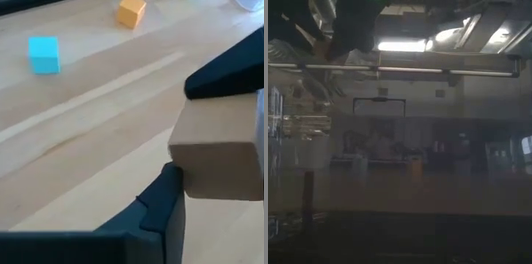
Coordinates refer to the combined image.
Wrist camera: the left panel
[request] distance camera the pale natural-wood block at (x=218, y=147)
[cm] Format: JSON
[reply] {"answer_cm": 9}
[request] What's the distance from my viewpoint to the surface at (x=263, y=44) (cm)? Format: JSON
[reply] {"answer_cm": 10}
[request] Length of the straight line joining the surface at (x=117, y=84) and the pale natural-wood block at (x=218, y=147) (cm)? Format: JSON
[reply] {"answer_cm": 30}
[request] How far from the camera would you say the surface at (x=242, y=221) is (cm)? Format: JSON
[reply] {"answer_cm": 33}
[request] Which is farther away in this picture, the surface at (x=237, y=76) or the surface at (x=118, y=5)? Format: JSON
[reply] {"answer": "surface at (x=118, y=5)"}
